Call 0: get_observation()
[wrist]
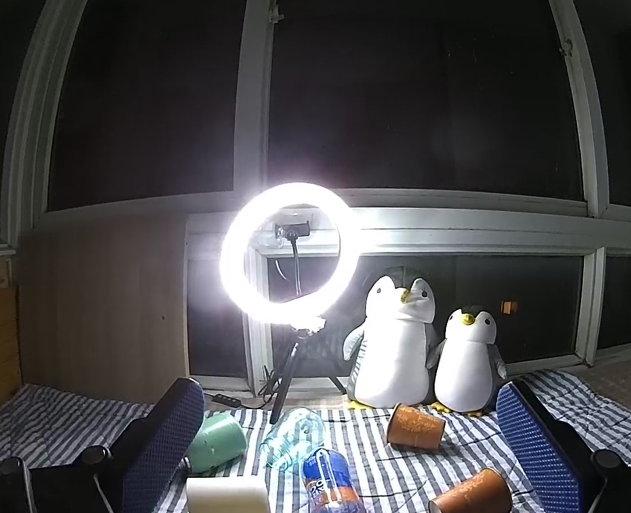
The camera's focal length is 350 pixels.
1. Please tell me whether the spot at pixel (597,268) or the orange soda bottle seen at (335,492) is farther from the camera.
the spot at pixel (597,268)
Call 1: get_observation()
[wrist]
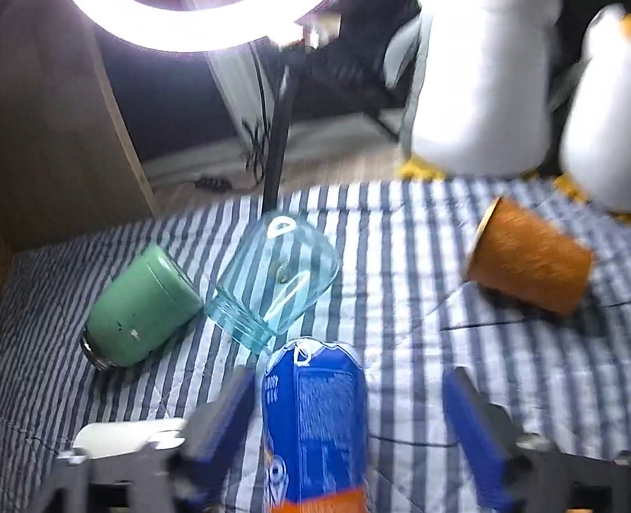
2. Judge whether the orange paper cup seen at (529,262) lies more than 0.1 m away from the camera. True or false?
true
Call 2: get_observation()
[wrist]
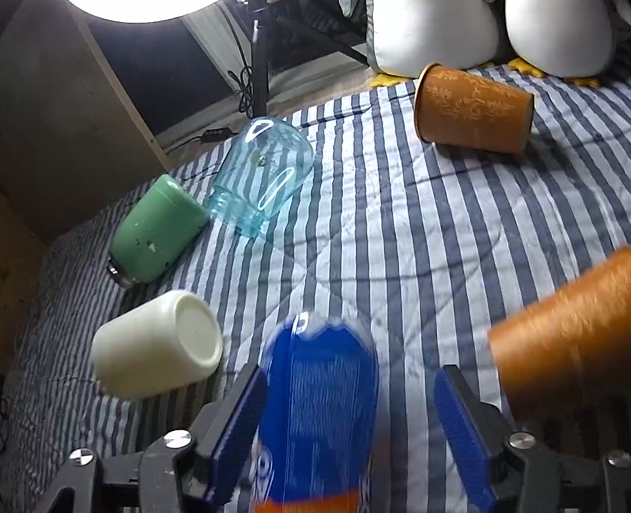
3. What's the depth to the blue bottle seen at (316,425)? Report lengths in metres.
about 0.148 m
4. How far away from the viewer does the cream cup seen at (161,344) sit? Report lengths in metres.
about 0.226 m
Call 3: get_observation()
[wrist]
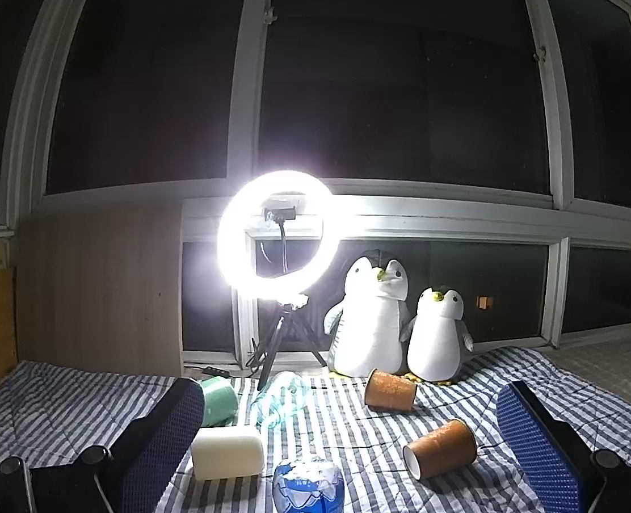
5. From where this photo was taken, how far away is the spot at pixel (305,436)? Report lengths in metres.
about 0.523 m
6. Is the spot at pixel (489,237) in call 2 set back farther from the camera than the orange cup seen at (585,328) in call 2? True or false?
true
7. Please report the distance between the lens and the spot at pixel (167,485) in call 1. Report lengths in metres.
about 0.058 m
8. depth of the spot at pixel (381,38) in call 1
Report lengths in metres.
about 0.372 m
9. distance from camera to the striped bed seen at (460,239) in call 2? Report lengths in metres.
about 0.229 m
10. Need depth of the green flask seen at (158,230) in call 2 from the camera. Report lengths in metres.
about 0.342 m
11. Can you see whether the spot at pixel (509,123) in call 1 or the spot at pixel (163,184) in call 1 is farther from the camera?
the spot at pixel (163,184) in call 1
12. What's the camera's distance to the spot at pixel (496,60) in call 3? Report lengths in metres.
about 0.857 m
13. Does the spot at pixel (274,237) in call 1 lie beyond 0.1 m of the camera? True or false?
true
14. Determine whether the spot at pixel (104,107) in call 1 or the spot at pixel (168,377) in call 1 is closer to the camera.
the spot at pixel (168,377) in call 1
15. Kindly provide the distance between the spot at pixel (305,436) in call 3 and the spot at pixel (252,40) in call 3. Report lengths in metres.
about 0.908 m
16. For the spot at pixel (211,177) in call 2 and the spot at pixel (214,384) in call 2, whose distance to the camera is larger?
the spot at pixel (211,177) in call 2
